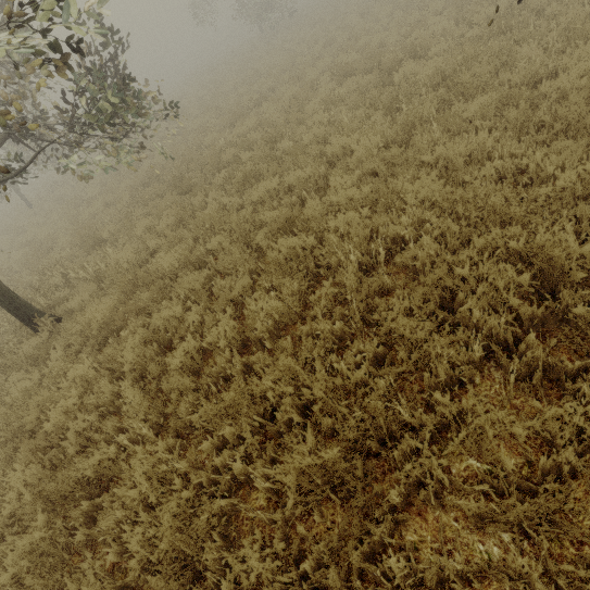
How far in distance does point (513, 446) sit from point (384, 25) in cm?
1548

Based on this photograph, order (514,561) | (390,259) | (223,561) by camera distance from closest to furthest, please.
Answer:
(514,561)
(223,561)
(390,259)

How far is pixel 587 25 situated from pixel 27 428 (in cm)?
1047

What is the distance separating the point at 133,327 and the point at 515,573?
563 cm

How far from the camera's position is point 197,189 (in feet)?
29.9

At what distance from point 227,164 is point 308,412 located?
8.43 metres

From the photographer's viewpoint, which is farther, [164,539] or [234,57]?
[234,57]

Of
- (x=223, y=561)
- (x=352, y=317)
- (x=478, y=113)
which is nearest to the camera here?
(x=223, y=561)

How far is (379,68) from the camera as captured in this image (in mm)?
10102

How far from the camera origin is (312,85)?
11.5 m

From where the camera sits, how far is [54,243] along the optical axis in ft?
40.9

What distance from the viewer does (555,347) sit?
10.3 feet

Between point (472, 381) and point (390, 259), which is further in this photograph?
point (390, 259)

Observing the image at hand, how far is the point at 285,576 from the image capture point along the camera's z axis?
2.51m

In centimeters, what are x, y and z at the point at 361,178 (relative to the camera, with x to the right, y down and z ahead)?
(115, -204, 628)

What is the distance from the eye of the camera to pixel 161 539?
306 centimetres

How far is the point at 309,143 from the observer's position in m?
8.24

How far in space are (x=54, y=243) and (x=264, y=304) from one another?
1175 cm

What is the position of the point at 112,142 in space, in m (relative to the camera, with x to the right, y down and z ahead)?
(-4.49, -3.71, 8.46)

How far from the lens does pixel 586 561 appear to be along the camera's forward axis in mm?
2063

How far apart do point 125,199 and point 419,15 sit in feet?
37.1

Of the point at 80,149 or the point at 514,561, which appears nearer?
the point at 514,561

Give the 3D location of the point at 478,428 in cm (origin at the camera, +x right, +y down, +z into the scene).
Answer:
(138, 101, 266)
